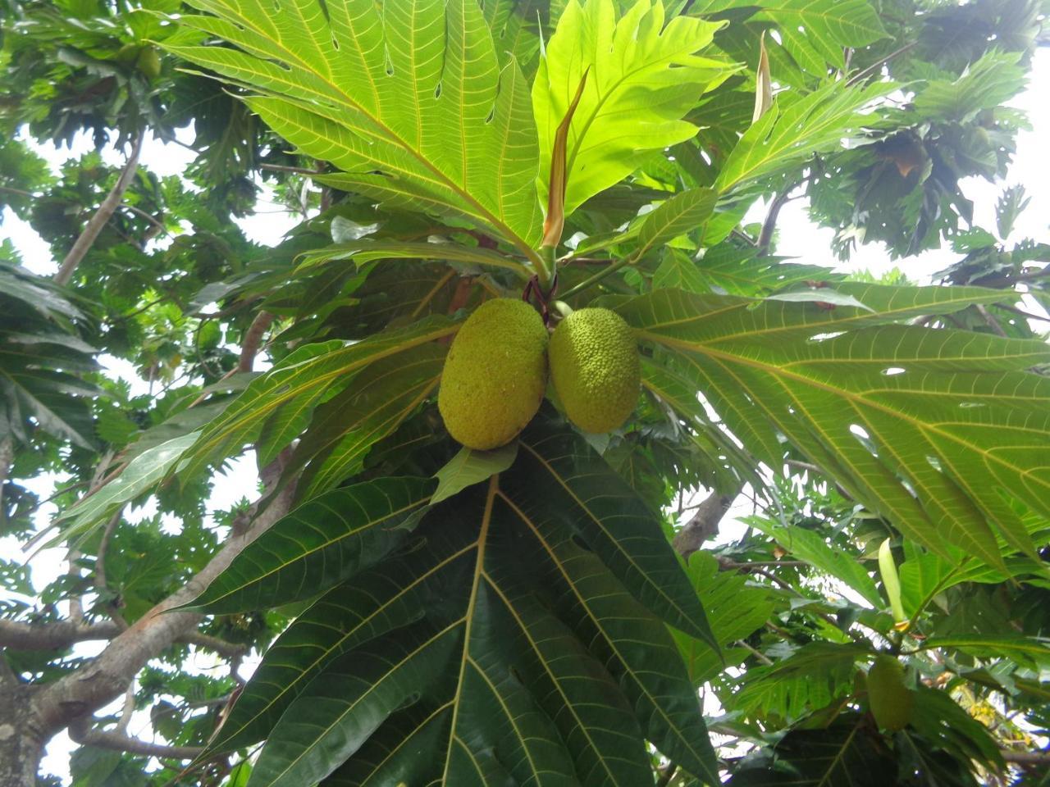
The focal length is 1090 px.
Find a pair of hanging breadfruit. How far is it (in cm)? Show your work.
Pixel: (524, 363)
Endpoints: (442, 384), (637, 359)
Apparent size = sqrt((637 - 442)**2 + (384 - 359)**2) = 197 px
Actual size ~ 21.0 cm
Distance from the camera = focal length * actual size / apparent size = 1090 * 21.0 / 197 = 116.2 cm
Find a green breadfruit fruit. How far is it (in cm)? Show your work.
Pixel: (494, 374)
Endpoints: (472, 447), (518, 300)
Apparent size = sqrt((518 - 472)**2 + (447 - 300)**2) = 154 px
Actual size ~ 16.5 cm
Distance from the camera = focal length * actual size / apparent size = 1090 * 16.5 / 154 = 116.8 cm
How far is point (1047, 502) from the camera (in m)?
1.183
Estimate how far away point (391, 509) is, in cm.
120.0
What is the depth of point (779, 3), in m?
1.613
